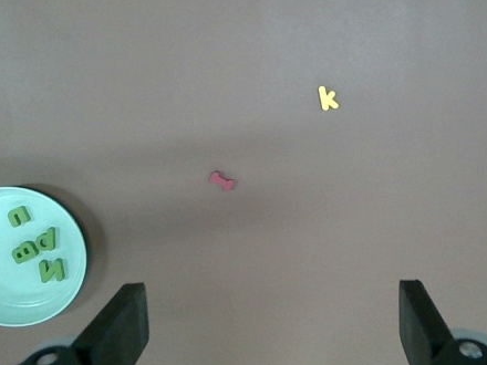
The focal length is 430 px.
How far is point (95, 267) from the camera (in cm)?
61.2
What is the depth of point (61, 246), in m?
0.600
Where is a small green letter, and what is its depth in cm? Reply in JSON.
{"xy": [18, 216], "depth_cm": 58.9}
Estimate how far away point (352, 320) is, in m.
0.636
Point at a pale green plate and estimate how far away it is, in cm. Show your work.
Location: (3, 291)
Endpoints: (16, 187), (16, 325)
Size in the image = 325 - 187 = 138 px
True size ~ 19.7 cm
Distance from the camera = focal length * true size / size in the image = 430 * 19.7 / 138 = 61.4 cm
